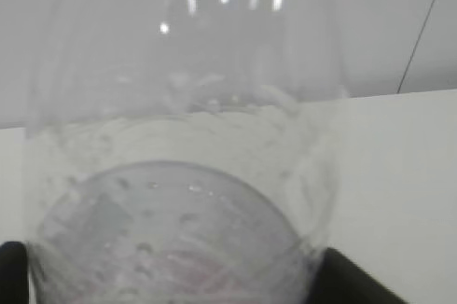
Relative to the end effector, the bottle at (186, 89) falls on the right.
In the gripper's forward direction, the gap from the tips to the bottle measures 27.8 centimetres.
